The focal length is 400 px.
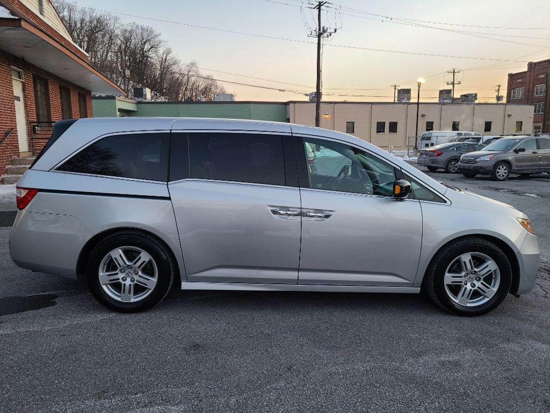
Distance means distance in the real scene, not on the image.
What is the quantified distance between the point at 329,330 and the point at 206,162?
1810mm

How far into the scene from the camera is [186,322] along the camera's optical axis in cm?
350

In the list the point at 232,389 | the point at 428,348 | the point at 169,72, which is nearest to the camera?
the point at 232,389

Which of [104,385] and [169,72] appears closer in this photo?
[104,385]

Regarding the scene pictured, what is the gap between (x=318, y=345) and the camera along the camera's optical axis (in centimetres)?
312

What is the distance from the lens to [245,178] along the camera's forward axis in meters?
3.58

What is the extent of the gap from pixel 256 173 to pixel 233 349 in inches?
59.0

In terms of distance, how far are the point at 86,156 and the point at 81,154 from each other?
0.05m

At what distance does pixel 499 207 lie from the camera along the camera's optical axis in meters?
3.77

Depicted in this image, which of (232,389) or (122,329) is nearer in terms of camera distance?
(232,389)

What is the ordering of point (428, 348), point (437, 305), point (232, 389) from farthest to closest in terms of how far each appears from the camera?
1. point (437, 305)
2. point (428, 348)
3. point (232, 389)

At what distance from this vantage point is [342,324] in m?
3.50

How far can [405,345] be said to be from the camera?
314 cm

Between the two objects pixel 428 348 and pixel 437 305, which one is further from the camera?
pixel 437 305

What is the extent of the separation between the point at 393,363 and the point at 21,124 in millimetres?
14730

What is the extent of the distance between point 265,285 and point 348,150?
4.79 ft

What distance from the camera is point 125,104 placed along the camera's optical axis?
38312 millimetres

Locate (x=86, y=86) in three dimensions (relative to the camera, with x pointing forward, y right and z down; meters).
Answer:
(20.72, -9.75, -6.18)

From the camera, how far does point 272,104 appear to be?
45.5 meters

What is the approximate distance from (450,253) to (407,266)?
404mm

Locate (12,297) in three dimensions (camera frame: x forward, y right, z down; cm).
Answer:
(402, -263, 91)

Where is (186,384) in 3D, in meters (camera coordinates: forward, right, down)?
(2.60, -0.57, 1.15)

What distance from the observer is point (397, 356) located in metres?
2.98
